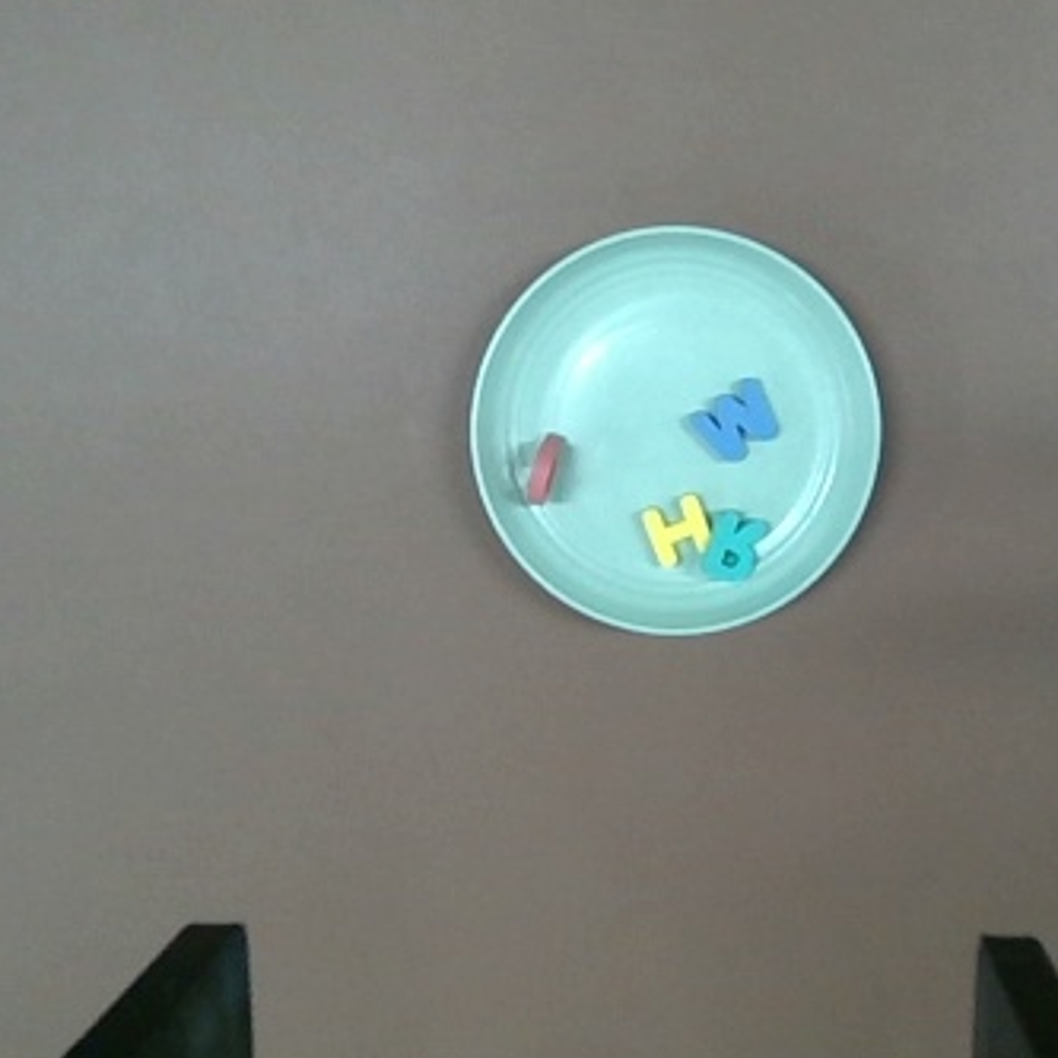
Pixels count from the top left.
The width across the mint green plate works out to 7.8 inches.
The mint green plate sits 24.1 inches from the camera.
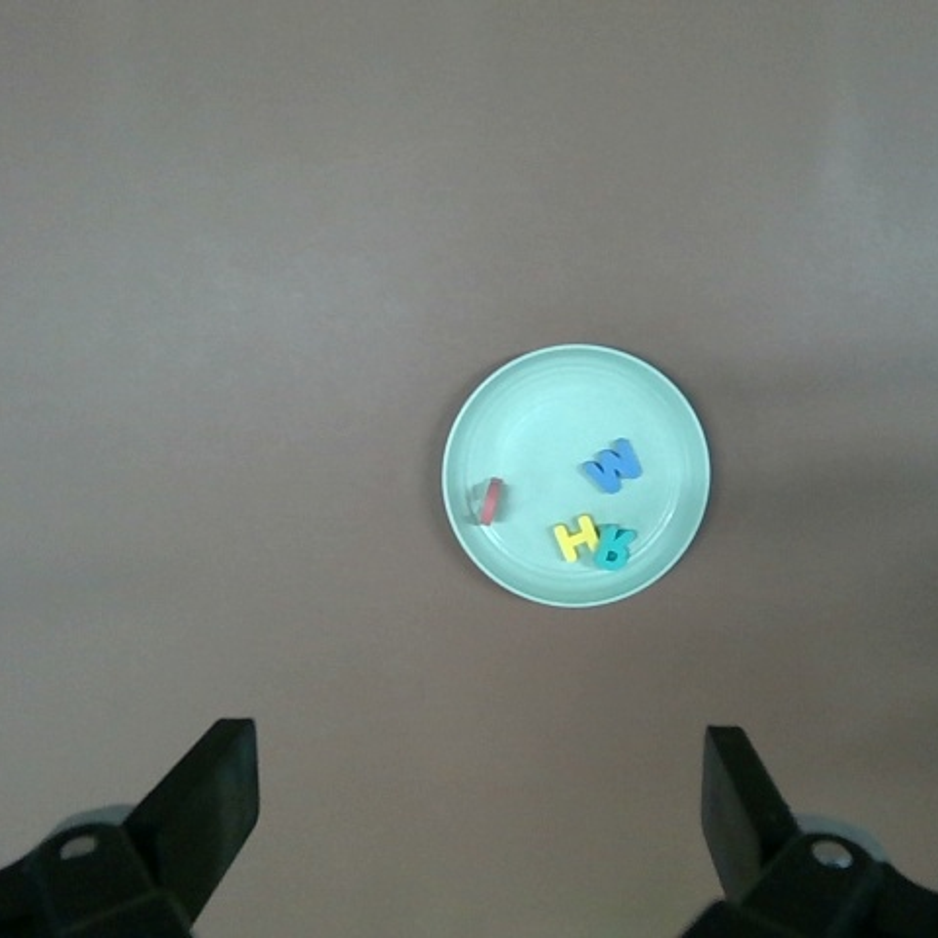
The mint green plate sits 22.8 inches from the camera.
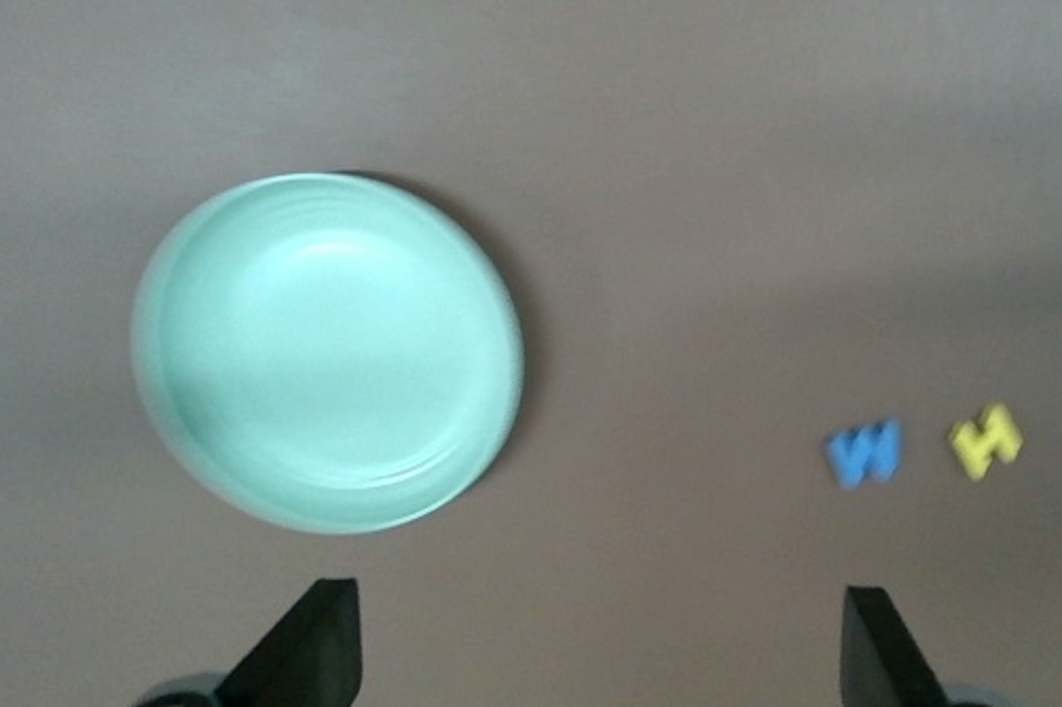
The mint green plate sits 17.7 inches from the camera.
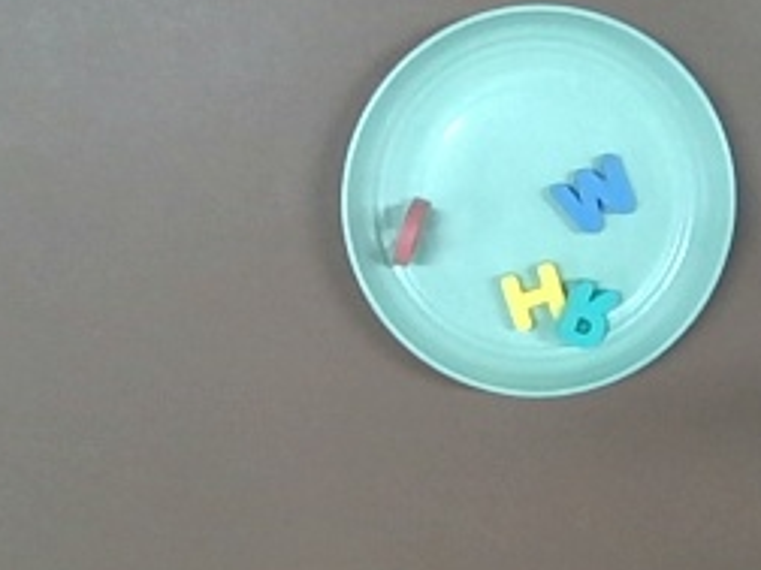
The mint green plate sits 23.8 inches from the camera.
